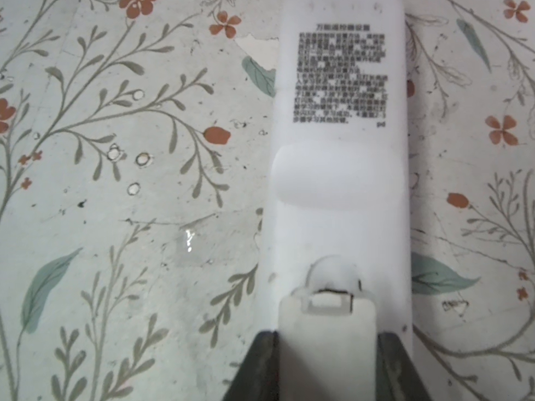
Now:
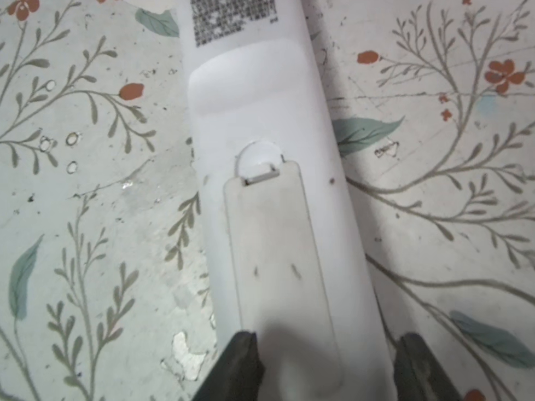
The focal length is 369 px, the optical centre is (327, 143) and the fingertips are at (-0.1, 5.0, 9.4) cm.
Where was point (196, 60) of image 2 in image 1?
[290, 136]
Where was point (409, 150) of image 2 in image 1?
[477, 316]
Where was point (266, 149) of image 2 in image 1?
[344, 267]
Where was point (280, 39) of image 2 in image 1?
[383, 148]
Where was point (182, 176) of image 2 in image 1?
[242, 245]
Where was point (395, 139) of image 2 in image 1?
[465, 297]
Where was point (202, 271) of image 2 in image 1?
[233, 358]
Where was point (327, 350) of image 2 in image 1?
out of view
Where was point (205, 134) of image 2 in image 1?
[282, 225]
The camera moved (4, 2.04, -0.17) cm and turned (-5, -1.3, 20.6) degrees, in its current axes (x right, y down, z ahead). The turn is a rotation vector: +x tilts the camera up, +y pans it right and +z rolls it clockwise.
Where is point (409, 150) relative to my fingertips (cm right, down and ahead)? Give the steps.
Same point in image 1: (477, 316)
Lens distortion: small
With the camera's turn undone = (477, 316) rotated by (5, 1.3, -20.6) degrees = (527, 217)
Disparity in x = 527 - 409 = 118 px
Pixels from centre = 527 - 327 = 200 px
Depth = (focal length × move right - pixels from centre × move ahead) / disparity = (369 × 4 - 200 × (-0.17)) / 118 = (1476 - (-34)) / 118 = 1510 / 118 = 12.8 cm
Right of the camera = (x - centre x) × depth / focal length = (409 - 327) × 12.8 / 369 = 2.8 cm
Down from the camera = (y - centre y) × depth / focal length = (150 - 143) × 12.8 / 369 = 0.2 cm
Offset = (right, down, depth) - fingertips = (2.8, 0.2, 12.8) - (-0.1, 5.0, 9.4) = (2.9, -4.8, 3.4) cm
Between the fingers? no
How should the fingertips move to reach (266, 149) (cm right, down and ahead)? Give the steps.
Same point in image 1: (344, 267)
Lens distortion: small
With the camera's turn undone = (344, 267) rotated by (5, 1.3, -20.6) degrees = (388, 218)
Disparity in x = 388 - 266 = 122 px
Pixels from centre = 388 - 327 = 61 px
Depth = (focal length × move right - pixels from centre × move ahead) / disparity = (369 × 4 - 61 × (-0.17)) / 122 = (1476 - (-10.37)) / 122 = 1486.37 / 122 = 12.2 cm
Right of the camera = (x - centre x) × depth / focal length = (266 - 327) × 12.2 / 369 = -2.0 cm
Down from the camera = (y - centre y) × depth / focal length = (149 - 143) × 12.2 / 369 = 0.2 cm
Offset = (right, down, depth) - fingertips = (-2.0, 0.2, 12.2) - (-0.1, 5.0, 9.4) = (-1.9, -4.8, 2.8) cm
Between the fingers? no
